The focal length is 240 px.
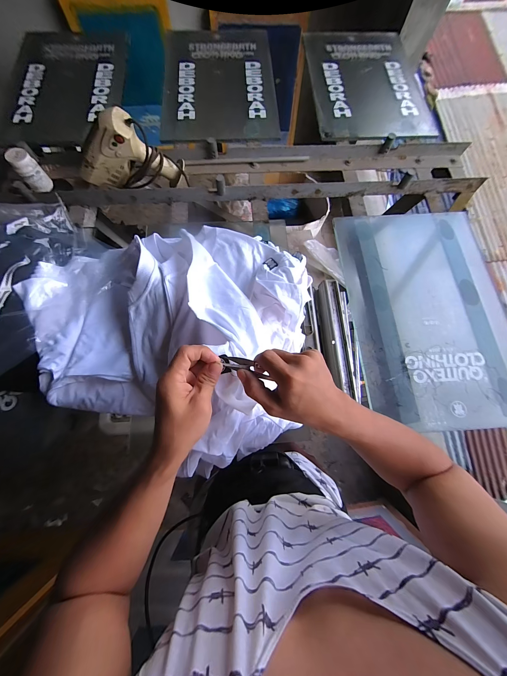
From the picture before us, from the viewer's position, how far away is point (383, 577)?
0.23 metres

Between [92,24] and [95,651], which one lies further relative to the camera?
[92,24]

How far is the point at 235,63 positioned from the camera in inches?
36.43

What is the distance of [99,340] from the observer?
1.615ft

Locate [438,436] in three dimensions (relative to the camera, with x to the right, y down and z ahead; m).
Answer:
(0.919, 0.488, 1.196)

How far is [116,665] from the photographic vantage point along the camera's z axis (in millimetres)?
215

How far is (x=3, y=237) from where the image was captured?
1.608 feet

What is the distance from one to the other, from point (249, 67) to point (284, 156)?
0.50 m

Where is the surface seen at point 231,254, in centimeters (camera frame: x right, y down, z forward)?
(-4.9, -18.2, 52.1)

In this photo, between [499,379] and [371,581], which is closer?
[371,581]

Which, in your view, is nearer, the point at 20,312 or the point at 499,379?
the point at 20,312

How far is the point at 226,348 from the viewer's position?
0.33 m

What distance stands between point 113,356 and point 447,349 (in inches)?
30.96

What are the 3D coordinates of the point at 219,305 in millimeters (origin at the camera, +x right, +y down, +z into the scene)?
(-67, -65, 472)

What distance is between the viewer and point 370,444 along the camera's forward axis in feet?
1.02

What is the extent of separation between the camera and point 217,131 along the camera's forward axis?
824 mm

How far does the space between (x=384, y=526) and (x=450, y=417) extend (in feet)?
2.99

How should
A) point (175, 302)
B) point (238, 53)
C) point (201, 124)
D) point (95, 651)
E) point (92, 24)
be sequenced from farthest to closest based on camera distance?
point (92, 24) → point (238, 53) → point (201, 124) → point (175, 302) → point (95, 651)

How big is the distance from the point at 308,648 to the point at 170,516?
1.39 metres

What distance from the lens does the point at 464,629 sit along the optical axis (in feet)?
0.57

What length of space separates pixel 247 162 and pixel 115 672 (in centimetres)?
102.6

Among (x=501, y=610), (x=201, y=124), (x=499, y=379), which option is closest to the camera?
(x=501, y=610)

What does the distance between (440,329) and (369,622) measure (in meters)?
0.64
